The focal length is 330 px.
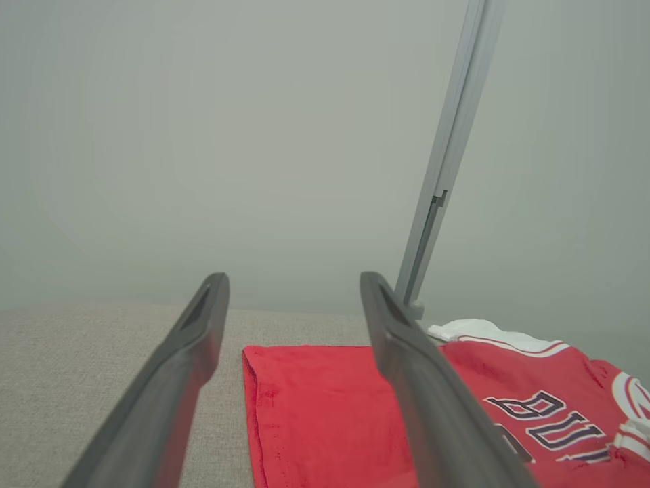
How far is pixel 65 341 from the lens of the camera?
308mm

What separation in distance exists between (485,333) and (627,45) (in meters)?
0.630

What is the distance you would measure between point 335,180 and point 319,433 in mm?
487

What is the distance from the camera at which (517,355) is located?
0.375 m

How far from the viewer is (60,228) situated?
595mm

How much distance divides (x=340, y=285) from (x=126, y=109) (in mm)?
527

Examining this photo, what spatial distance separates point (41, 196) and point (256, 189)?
397mm

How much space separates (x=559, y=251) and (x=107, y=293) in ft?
3.300

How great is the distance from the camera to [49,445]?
0.661ft

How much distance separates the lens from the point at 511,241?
2.514 ft

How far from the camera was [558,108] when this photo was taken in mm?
671

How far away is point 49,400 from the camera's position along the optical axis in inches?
9.29

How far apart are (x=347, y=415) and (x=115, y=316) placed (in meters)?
0.289

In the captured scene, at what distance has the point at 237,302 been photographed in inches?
27.65

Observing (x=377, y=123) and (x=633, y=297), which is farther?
(x=633, y=297)

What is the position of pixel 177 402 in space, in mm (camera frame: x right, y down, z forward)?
(-29, 31, 62)

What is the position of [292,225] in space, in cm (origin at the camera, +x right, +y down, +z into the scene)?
(-6.5, -3.7, 66.9)

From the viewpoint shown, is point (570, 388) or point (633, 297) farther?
point (633, 297)

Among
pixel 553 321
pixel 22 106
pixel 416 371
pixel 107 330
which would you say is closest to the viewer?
pixel 416 371

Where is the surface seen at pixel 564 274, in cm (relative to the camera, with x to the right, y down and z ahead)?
(57.1, 7.4, 81.8)

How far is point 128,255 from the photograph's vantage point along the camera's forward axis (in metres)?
0.635

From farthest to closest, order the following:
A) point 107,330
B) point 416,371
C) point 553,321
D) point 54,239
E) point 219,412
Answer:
point 553,321 > point 54,239 > point 107,330 > point 219,412 > point 416,371

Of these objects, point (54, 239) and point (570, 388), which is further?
point (54, 239)
